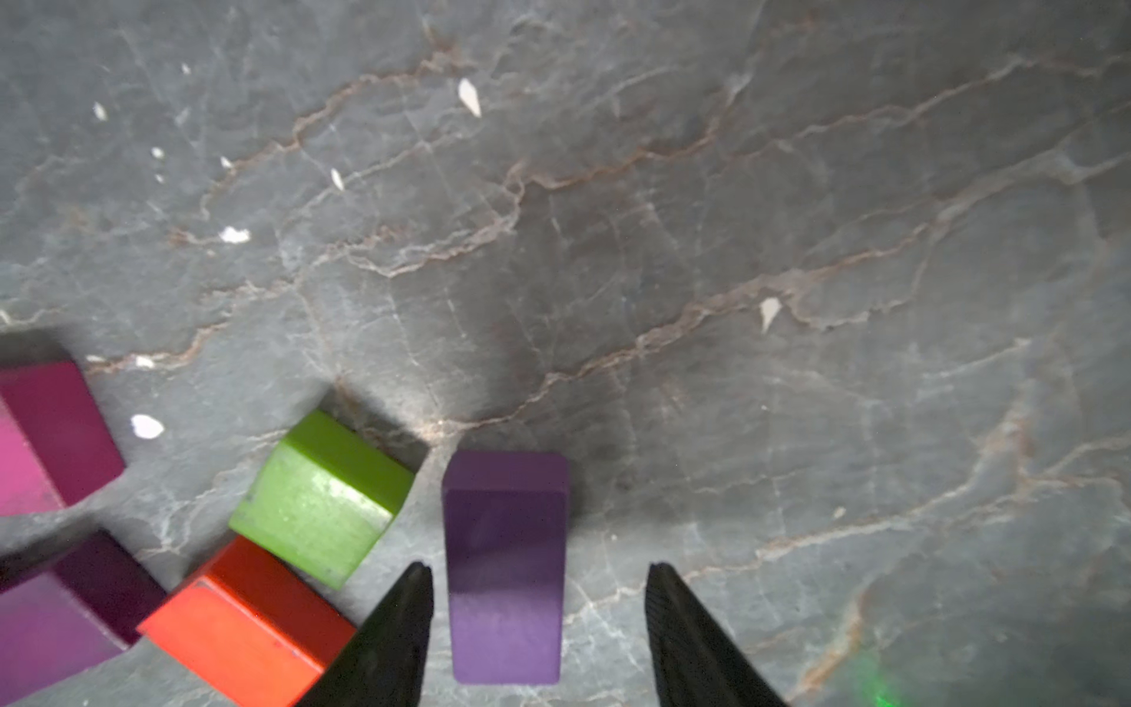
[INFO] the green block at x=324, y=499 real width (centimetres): 3.0
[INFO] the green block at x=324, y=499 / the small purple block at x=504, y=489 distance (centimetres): 4.2
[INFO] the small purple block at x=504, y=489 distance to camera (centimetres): 8.6
